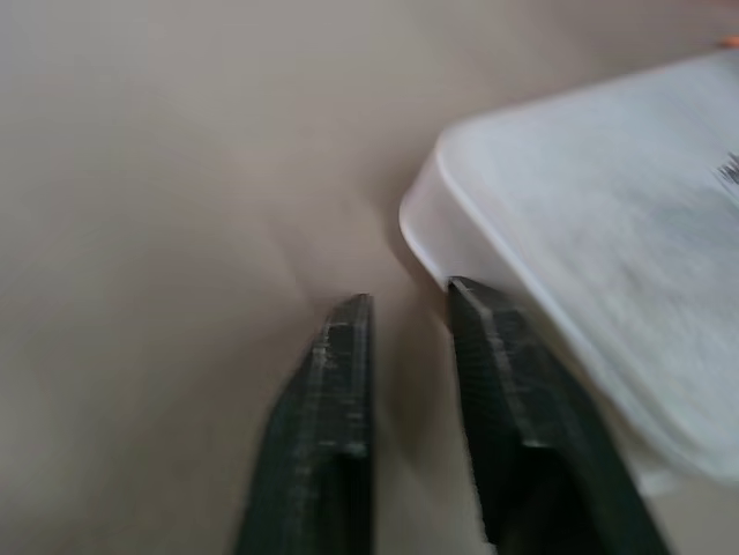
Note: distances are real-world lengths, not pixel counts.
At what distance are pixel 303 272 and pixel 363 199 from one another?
28 millimetres

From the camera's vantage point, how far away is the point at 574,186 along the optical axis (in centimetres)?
10.8

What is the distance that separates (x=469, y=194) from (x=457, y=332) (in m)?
0.030

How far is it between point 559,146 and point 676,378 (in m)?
0.061

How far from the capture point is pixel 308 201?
0.116 metres

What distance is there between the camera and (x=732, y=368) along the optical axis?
8.9 centimetres

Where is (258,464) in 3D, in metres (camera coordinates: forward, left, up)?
(0.061, 0.015, -0.025)

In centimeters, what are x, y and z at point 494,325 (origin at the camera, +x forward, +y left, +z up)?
(7.5, -2.1, -0.8)

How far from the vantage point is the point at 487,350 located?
0.069 meters

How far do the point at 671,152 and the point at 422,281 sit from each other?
3.12 inches

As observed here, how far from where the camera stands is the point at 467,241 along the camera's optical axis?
10.0 cm

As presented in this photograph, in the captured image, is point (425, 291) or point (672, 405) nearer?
point (672, 405)

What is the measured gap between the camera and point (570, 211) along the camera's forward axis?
103 mm

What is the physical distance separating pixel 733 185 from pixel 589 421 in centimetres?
10.5

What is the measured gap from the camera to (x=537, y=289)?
88 millimetres

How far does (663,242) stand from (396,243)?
63 millimetres

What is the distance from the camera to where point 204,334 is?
9.2 cm

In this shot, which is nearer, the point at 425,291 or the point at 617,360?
the point at 617,360

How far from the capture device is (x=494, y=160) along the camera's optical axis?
0.343ft

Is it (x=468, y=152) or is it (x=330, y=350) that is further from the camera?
(x=468, y=152)

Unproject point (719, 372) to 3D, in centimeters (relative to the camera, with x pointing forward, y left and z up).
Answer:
(8.7, -6.8, -1.8)
